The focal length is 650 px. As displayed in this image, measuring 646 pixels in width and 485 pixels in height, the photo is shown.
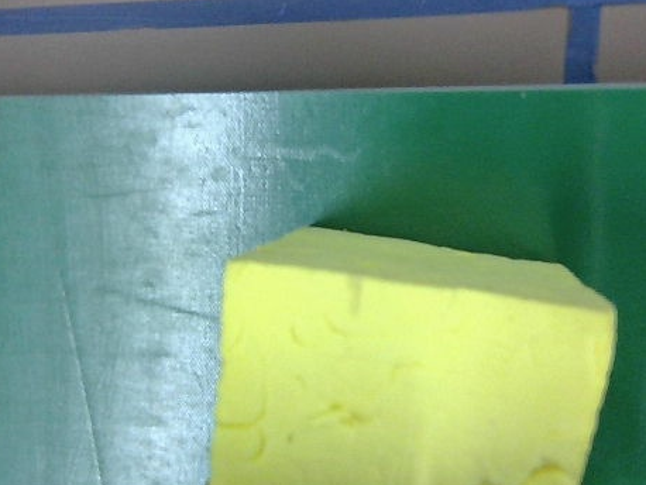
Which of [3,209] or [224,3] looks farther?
[224,3]

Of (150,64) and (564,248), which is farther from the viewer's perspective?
(150,64)

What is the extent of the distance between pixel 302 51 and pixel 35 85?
0.348ft

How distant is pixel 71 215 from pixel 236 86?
8.4cm

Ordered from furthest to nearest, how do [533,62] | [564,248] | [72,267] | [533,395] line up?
[533,62], [72,267], [564,248], [533,395]

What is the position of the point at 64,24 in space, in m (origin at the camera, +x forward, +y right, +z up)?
(0.249, -0.097, 0.082)

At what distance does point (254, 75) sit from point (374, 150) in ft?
0.305

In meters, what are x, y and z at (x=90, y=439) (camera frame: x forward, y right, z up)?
(0.181, -0.065, -0.055)

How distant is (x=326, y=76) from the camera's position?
22.8 cm

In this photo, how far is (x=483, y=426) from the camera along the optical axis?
0.332ft

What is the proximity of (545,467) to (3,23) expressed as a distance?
0.824ft

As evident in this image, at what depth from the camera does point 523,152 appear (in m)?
0.149

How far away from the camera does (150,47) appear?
0.795ft

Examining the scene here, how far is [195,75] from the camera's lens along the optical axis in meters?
0.239

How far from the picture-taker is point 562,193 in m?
0.148

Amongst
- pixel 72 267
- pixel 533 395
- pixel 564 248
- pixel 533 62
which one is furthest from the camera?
pixel 533 62

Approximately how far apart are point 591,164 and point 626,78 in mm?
78

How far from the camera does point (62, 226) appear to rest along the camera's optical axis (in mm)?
178

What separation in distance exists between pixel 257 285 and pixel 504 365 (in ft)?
0.134

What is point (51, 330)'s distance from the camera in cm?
18.2

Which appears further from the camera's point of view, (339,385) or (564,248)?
(564,248)

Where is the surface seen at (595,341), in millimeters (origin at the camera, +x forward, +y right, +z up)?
(98, 42, -15)

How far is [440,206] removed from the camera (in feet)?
0.509
